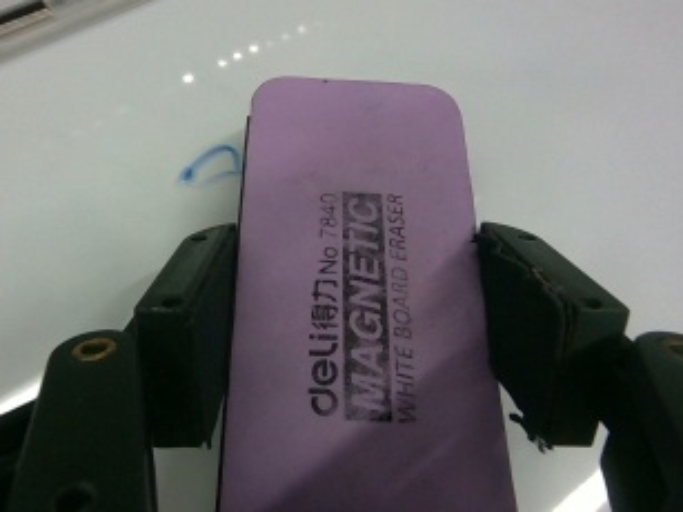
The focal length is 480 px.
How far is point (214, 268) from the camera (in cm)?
7.7
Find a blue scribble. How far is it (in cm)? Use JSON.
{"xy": [221, 150], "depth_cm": 13.9}
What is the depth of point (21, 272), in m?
0.12
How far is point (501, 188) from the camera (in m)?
0.14
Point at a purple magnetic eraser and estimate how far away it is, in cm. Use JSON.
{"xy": [365, 430], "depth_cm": 7.5}
